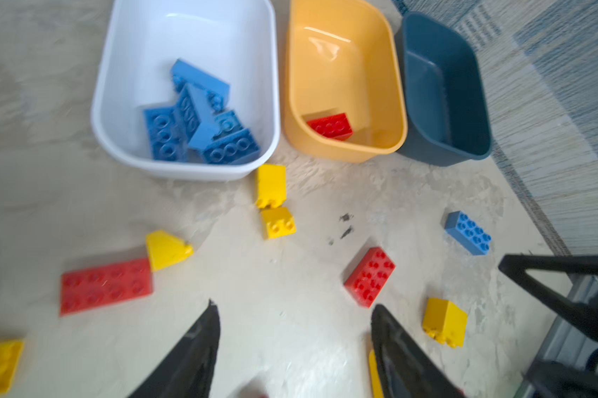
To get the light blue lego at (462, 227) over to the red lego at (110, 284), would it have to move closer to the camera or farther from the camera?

closer

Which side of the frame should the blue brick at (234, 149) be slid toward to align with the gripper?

right

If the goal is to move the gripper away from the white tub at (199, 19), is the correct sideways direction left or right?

right

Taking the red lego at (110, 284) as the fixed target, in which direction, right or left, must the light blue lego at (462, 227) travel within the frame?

left

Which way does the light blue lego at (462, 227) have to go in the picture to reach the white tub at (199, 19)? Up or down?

up

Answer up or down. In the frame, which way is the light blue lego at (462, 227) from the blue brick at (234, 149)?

down

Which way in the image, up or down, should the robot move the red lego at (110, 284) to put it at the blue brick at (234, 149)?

up

